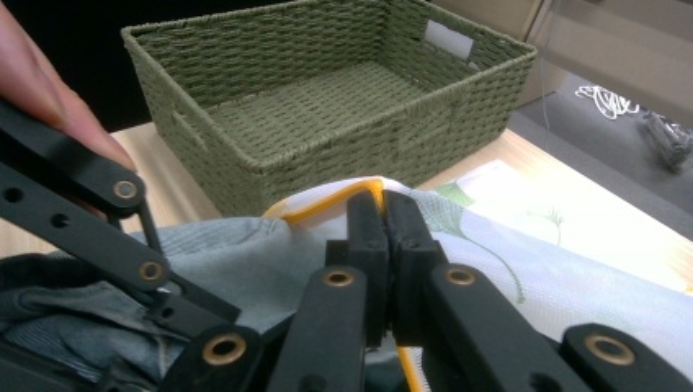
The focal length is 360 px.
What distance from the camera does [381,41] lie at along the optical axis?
0.578 meters

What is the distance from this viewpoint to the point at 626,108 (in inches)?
77.91

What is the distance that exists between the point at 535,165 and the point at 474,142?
0.087 meters

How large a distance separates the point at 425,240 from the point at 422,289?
0.43 inches

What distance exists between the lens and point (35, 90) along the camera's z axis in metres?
0.081

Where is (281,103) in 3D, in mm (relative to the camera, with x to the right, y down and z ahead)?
(-87, -126, 485)

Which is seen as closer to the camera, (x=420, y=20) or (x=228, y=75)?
(x=228, y=75)

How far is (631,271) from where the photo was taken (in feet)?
1.139

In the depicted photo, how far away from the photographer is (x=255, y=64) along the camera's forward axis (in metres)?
0.461

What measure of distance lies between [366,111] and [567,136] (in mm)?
1629

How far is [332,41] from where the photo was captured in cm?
52.0

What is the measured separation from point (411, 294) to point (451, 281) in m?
0.013

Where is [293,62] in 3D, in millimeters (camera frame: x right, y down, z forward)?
(-73, -187, 497)

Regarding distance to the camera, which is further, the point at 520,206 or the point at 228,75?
the point at 228,75

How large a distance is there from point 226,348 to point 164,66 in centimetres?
41.0

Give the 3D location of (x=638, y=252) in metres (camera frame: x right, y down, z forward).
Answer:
(0.304, 0.059, 0.367)

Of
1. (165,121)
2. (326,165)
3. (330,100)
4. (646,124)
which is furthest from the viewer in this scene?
(646,124)

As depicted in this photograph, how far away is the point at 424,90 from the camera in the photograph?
1.795ft

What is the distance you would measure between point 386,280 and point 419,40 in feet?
1.725

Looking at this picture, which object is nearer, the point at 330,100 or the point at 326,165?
the point at 326,165

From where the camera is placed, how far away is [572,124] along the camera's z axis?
179.5 cm

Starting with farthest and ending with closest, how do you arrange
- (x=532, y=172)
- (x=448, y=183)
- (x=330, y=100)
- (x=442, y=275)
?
(x=330, y=100) > (x=532, y=172) > (x=448, y=183) > (x=442, y=275)

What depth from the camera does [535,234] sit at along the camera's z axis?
1.214 ft
